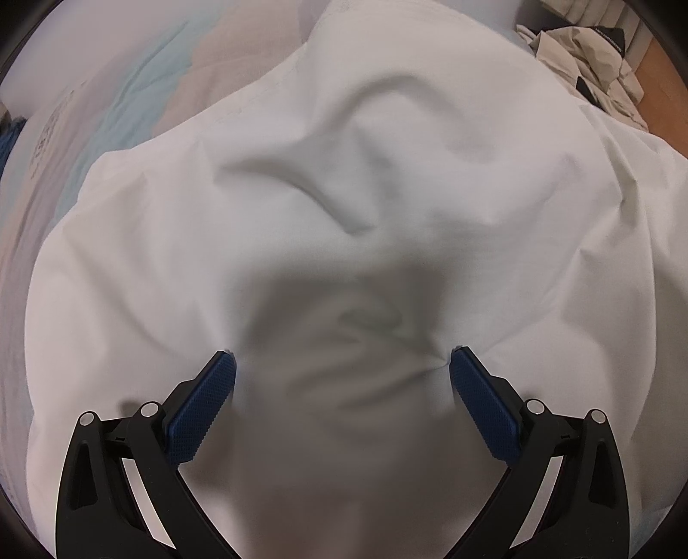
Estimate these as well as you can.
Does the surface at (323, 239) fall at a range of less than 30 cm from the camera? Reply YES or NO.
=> YES
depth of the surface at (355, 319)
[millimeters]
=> Close to 106 mm.
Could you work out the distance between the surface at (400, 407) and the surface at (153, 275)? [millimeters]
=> It's about 139 mm.
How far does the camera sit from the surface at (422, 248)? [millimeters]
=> Somewhere near 109 mm.
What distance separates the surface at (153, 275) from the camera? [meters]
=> Looks like 0.115 m.
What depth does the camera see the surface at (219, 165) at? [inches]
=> It's about 4.8 in away.
